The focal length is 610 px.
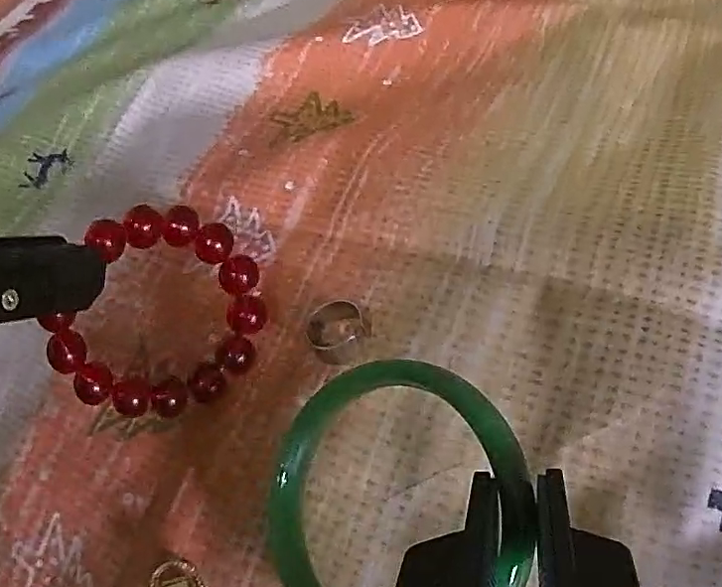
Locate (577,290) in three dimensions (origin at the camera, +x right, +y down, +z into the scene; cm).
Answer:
(6.5, -0.1, 17.8)

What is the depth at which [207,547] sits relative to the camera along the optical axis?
16.3 centimetres

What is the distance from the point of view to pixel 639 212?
18.8 cm

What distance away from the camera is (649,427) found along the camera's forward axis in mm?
149

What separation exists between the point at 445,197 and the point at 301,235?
2.09 inches

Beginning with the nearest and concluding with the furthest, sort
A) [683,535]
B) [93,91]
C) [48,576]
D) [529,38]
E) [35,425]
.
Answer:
[683,535]
[48,576]
[35,425]
[529,38]
[93,91]

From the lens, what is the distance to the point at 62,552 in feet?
0.570

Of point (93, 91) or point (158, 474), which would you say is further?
point (93, 91)

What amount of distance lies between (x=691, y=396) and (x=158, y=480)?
16.3cm

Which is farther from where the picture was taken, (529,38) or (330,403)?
(529,38)

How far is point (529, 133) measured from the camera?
0.222 m

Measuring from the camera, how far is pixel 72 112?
1.031ft

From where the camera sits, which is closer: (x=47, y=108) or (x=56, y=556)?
(x=56, y=556)

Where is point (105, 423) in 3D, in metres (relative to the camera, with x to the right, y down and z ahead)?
(-0.091, 0.041, 0.196)

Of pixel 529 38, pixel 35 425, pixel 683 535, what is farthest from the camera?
pixel 529 38

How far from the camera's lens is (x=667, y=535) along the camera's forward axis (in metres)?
0.132

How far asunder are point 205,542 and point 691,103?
24.0 cm

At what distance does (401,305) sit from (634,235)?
0.078 m

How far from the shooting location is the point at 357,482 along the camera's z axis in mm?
163

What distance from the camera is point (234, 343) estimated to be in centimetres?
19.7

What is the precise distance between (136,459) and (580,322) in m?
0.147

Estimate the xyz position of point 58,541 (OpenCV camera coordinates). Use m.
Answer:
(-0.108, 0.077, 0.176)

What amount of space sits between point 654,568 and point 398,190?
0.152 meters
